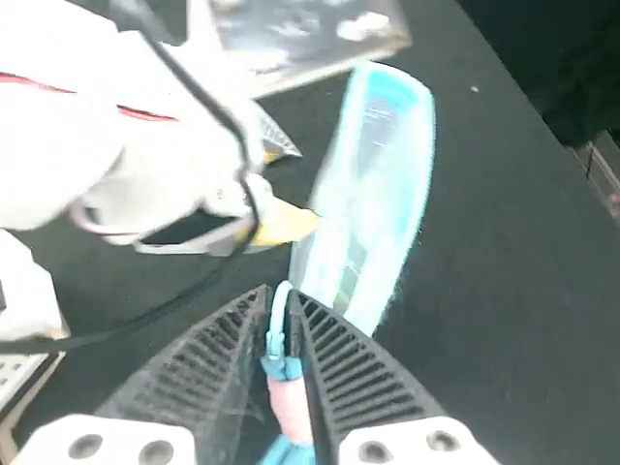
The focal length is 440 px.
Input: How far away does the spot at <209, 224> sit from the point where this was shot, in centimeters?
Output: Around 16.9 cm.
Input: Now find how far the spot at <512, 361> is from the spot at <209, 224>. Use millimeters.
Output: Around 318 mm.
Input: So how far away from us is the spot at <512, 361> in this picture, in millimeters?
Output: Around 375 mm.
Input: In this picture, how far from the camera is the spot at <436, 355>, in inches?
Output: Around 14.2 in.
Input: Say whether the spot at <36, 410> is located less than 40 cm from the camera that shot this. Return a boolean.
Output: True
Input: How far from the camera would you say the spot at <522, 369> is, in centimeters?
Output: Around 37.5 cm.
